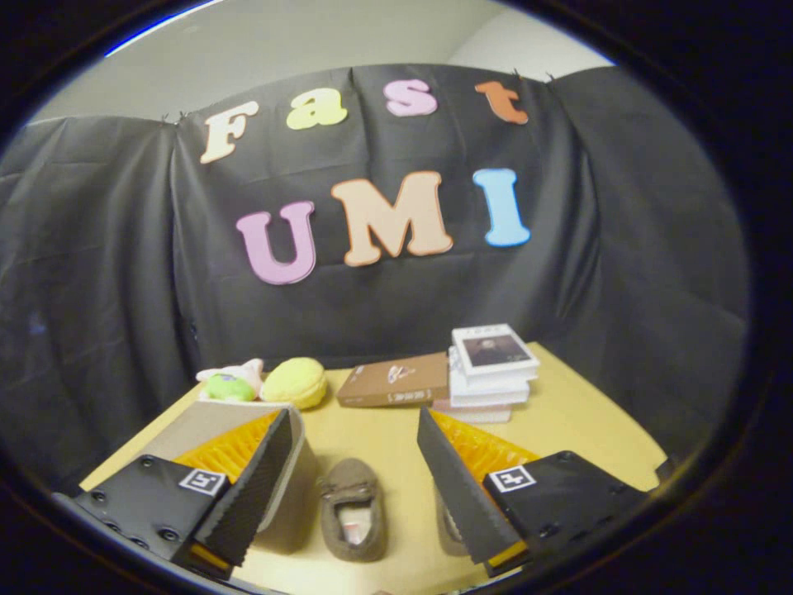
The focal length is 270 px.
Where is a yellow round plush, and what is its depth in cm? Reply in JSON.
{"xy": [294, 385], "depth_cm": 60.0}
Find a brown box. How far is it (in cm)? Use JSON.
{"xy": [401, 381], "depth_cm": 61.2}
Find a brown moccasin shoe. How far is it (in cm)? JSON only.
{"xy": [349, 478], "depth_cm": 31.8}
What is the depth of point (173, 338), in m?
0.95
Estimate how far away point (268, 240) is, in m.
0.95
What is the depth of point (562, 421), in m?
0.40
